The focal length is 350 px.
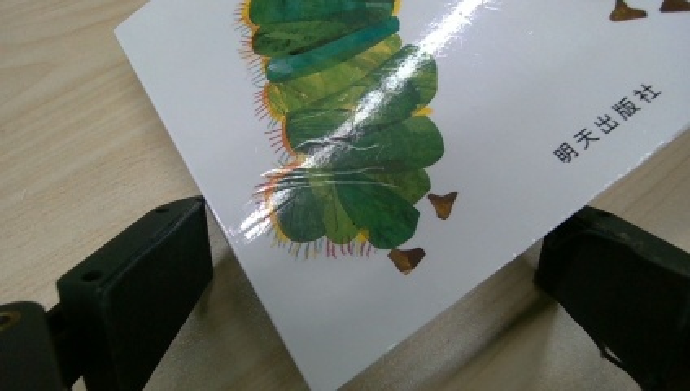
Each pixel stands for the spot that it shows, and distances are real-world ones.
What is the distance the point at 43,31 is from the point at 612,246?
20.0cm

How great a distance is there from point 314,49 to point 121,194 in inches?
2.93

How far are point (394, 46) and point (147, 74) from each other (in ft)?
0.22

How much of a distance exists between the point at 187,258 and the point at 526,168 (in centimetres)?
7.4

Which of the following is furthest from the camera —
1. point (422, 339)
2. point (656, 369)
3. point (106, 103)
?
point (106, 103)

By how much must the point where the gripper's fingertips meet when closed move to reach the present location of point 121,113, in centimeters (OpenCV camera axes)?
(-8.8, -3.5, 0.9)

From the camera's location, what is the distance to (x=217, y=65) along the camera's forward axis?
0.09 meters

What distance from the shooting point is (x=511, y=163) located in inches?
2.86

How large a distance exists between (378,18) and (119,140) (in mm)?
92

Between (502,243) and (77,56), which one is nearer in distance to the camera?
(502,243)

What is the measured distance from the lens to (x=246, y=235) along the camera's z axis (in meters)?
0.08

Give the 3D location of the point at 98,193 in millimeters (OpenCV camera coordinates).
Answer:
(-76, 0, 108)

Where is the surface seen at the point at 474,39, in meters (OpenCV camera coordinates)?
(0.030, -0.035, 0.079)

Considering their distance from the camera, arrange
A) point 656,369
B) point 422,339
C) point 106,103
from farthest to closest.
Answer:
point 106,103 > point 422,339 > point 656,369

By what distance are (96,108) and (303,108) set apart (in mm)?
88

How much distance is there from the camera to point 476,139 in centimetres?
7.5

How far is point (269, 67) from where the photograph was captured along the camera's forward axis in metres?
0.09

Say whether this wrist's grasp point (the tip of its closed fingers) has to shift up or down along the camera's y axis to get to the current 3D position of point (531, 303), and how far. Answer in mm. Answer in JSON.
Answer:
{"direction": "down", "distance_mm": 23}

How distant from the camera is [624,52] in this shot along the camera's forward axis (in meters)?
0.07

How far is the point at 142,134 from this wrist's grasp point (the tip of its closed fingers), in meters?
0.08

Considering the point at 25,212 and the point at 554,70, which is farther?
the point at 25,212

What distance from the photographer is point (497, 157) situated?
0.07m

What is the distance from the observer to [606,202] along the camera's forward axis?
0.10 m

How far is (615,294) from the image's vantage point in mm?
69

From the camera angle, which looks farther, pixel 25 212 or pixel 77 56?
pixel 77 56

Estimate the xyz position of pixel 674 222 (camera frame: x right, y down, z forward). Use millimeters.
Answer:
(97, 8, 102)

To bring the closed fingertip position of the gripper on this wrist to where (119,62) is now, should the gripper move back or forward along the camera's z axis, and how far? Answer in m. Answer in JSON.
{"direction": "forward", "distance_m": 0.019}
